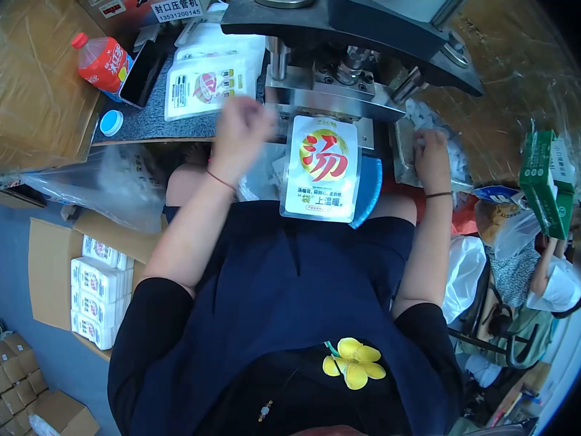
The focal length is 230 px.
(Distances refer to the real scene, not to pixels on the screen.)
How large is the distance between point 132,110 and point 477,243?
1263 millimetres

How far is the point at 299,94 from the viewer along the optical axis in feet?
1.158

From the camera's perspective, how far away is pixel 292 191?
0.354m

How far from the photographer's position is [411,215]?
56.8cm

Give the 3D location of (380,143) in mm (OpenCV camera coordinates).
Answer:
(202, -161, 449)

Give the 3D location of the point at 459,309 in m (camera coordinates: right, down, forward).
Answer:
(0.802, 0.416, 0.761)

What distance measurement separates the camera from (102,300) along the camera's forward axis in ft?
2.099

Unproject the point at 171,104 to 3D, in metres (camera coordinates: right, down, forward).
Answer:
(-0.230, -0.226, 0.359)

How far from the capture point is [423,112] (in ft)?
1.282

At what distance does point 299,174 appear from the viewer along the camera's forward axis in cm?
35.0

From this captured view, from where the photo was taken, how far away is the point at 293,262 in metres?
0.357

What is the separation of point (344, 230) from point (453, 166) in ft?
0.973

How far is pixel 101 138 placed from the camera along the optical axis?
0.352m

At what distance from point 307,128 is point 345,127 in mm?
65

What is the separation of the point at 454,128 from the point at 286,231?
1.315 feet

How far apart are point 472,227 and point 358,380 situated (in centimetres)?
74.4

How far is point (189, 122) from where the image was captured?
37.7 centimetres

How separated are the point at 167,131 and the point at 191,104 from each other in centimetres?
7.1
